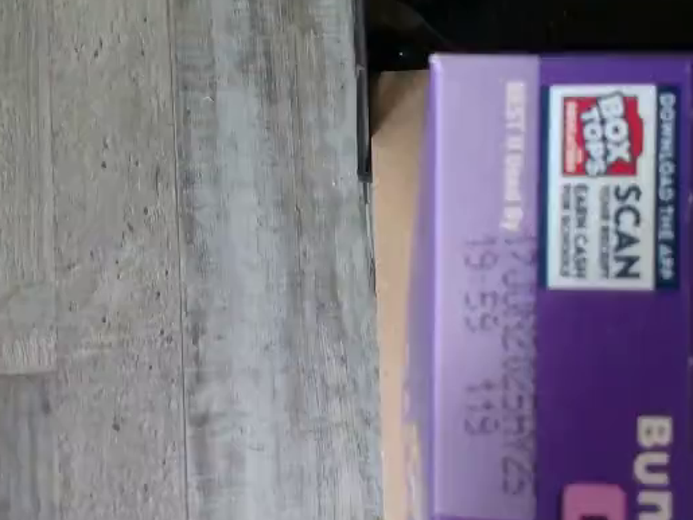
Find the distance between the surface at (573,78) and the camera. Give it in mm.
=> 97 mm
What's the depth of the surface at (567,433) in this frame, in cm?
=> 9.6 cm
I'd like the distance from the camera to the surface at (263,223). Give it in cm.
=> 37.5 cm
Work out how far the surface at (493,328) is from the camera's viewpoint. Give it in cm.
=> 9.8 cm
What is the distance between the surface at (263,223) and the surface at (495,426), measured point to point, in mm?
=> 286 mm
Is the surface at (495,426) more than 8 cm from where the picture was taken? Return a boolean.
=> True
